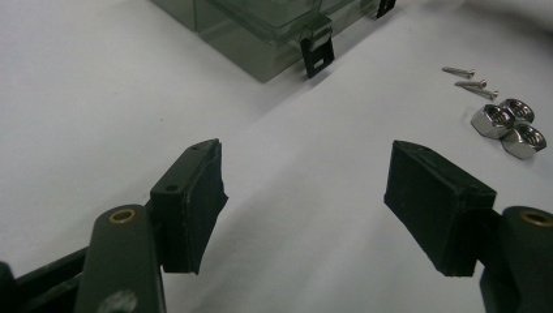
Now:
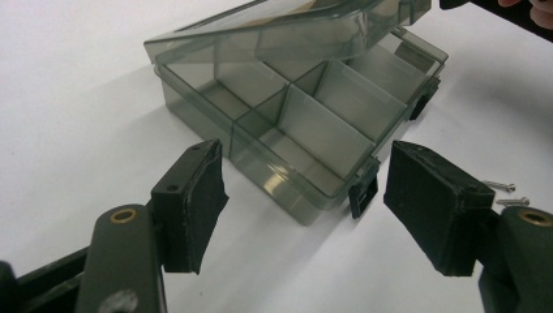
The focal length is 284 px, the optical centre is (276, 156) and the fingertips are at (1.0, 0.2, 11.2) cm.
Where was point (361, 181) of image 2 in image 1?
[313, 37]
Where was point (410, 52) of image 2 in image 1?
out of view
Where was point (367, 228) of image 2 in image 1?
[324, 91]
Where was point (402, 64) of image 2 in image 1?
out of view
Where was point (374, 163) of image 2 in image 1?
[325, 22]
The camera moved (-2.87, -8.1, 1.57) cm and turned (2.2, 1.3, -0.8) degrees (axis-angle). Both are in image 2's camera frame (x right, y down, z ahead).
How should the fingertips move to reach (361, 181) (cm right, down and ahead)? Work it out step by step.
Same point in image 1: (313, 37)
Lens distortion: small
Without the rotation = (313, 37) rotated by (-2.2, -1.3, 0.8) degrees = (308, 50)
Disparity in y = 50 − 181 = -131 px
Pixels from centre = 50 − 156 = -106 px
Depth = (focal length × move down − pixels from centre × move ahead) ÷ disparity = (284 × (-8.1) − (-106) × 1.57) ÷ (-131) = (-2300.4 − (-166.42)) ÷ (-131) = -2133.98 ÷ (-131) = 16.3 cm
Right of the camera = (x − centre x) × depth ÷ focal length = (361 − 276) × 16.3 ÷ 284 = 4.9 cm
Down from the camera = (y − centre y) × depth ÷ focal length = (181 − 156) × 16.3 ÷ 284 = 1.4 cm
From the fingertips = (right, down, depth) − fingertips = (4.9, 1.4, 16.3) − (1.0, 0.2, 11.2) = (3.9, 1.2, 5.1) cm
Is that point where the fingertips would close? no
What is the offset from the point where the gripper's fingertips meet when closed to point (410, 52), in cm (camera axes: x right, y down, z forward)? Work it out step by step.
Same point in image 1: out of view, so can't triangulate
Depth by eye ≈ 25.4 cm
Right of the camera = (x − centre x) × depth ÷ focal length = (410 − 276) × 25.4 ÷ 284 = 12.0 cm
Down from the camera = (y − centre y) × depth ÷ focal length = (52 − 156) × 25.4 ÷ 284 = -9.3 cm
From the fingertips = (right, down, depth) − fingertips = (12.0, -9.3, 25.4) − (1.0, 0.2, 11.2) = (11.0, -9.5, 14.2) cm
Is that point where the fingertips would close? no
